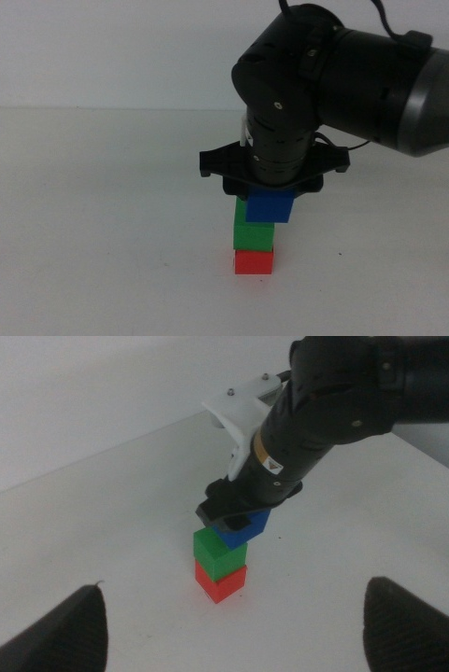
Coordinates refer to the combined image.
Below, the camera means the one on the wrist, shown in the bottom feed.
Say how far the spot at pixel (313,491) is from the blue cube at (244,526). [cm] About 31.6 cm.
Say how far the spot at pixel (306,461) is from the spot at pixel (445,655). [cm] About 24.5 cm.
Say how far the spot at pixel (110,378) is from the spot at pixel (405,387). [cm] About 56.8 cm.
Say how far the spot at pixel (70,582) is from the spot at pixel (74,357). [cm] About 34.0 cm.
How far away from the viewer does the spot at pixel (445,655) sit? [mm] About 80 mm.
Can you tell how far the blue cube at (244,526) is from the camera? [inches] About 17.8 in.
